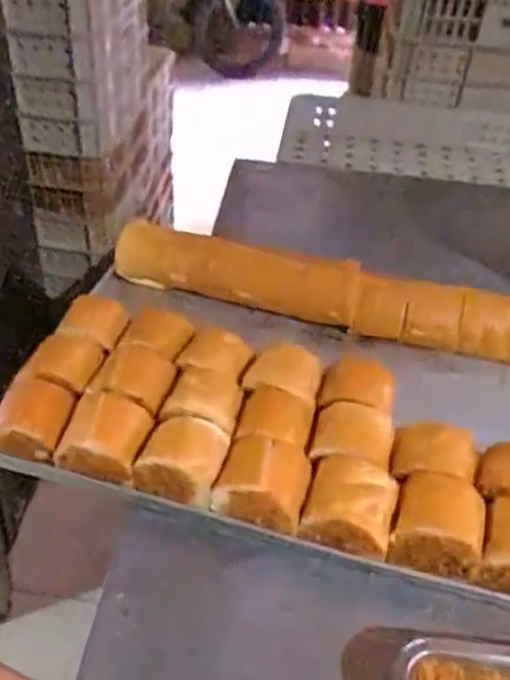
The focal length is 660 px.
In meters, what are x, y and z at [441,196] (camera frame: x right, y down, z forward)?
(0.355, -0.272, 1.283)

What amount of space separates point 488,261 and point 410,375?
48.3cm

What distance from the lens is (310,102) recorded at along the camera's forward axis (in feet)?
5.53

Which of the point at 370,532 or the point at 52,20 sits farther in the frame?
the point at 52,20

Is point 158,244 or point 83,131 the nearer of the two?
point 158,244

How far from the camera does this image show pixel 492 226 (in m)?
1.25

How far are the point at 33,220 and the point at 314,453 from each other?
1181 millimetres

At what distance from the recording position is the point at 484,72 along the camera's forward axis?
1.74 meters

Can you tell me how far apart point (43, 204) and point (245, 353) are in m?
1.01

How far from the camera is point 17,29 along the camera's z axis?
1.34m

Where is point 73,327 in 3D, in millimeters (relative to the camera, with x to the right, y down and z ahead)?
(-230, -16, 825)

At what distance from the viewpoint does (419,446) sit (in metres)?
0.71

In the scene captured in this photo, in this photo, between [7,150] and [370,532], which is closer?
[370,532]

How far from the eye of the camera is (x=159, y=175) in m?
2.20

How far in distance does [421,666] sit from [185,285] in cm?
59.9

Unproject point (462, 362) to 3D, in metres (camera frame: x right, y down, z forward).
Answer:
(0.282, 0.031, 0.913)

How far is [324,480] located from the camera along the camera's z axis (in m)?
0.66

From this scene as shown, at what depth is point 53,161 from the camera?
1544 mm

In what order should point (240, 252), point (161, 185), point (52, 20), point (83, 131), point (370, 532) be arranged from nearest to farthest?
point (370, 532)
point (240, 252)
point (52, 20)
point (83, 131)
point (161, 185)

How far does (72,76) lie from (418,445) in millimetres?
1111

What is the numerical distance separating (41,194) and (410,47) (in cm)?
93.3

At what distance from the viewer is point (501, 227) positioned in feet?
4.06

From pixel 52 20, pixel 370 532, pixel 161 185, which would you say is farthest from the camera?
pixel 161 185
